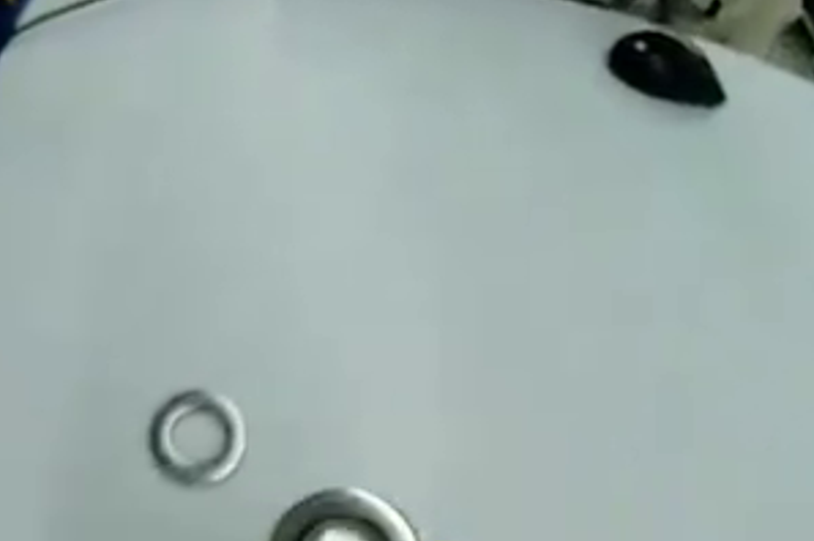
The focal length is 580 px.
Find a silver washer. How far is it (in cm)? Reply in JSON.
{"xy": [208, 405], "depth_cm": 21.7}
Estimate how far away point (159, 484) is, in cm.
20.0
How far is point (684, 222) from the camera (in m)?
0.299
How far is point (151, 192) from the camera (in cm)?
26.5
